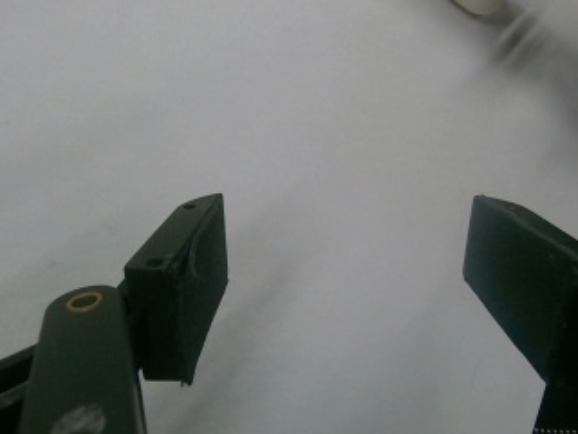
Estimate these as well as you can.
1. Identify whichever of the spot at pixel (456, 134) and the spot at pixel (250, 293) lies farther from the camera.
spot at pixel (456, 134)
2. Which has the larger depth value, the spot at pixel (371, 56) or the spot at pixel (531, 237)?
spot at pixel (371, 56)
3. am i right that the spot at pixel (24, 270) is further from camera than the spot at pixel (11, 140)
no
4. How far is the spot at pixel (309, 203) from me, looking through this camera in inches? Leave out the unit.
7.4
